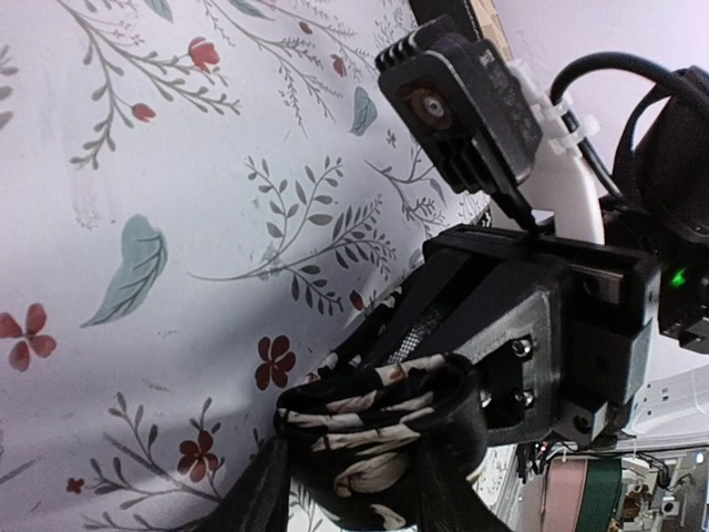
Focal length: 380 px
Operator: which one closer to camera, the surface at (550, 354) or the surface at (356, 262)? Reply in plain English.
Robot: The nearer one is the surface at (550, 354).
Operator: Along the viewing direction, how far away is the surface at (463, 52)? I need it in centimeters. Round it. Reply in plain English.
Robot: About 8 cm.
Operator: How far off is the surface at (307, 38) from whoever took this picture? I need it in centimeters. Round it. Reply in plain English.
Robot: Estimated at 14 cm.
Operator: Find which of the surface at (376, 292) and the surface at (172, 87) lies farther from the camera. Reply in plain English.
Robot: That would be the surface at (376, 292).
